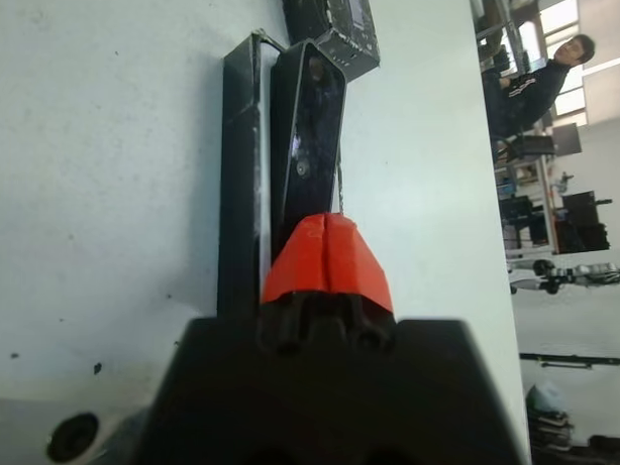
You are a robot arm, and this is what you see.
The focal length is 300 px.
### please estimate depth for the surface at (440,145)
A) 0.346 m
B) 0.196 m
A) 0.346 m

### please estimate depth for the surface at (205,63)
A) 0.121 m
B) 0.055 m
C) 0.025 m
A) 0.121 m

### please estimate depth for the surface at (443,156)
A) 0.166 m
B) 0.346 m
B) 0.346 m

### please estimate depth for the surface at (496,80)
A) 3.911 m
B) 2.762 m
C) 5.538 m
B) 2.762 m

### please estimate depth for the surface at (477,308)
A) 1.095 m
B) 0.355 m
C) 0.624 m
B) 0.355 m

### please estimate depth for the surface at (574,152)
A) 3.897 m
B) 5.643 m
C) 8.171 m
A) 3.897 m

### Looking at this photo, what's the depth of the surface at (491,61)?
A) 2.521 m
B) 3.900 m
B) 3.900 m

